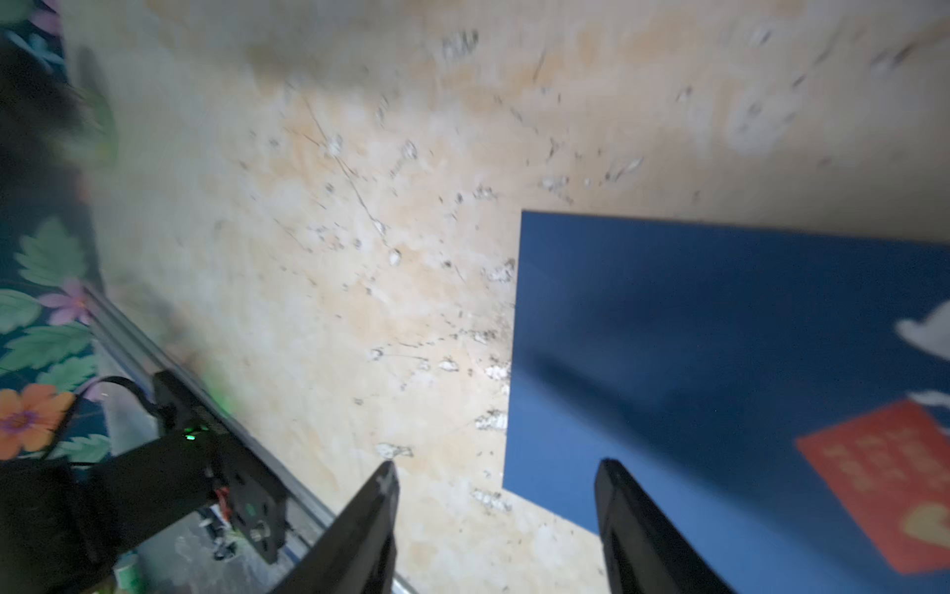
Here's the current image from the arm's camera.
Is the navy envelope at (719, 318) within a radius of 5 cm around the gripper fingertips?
no
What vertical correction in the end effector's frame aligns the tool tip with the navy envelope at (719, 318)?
3.9 cm up
